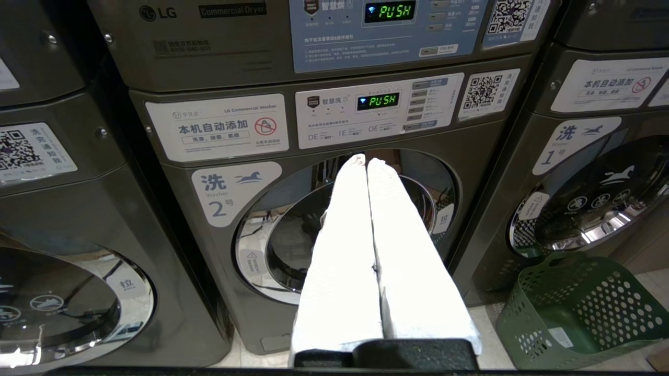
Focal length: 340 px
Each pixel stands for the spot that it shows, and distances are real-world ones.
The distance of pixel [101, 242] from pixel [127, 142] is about 8.1 inches.
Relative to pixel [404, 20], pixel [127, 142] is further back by 3.8 inches.
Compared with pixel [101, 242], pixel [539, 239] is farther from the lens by 14.6 inches.
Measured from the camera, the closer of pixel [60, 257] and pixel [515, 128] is pixel [60, 257].
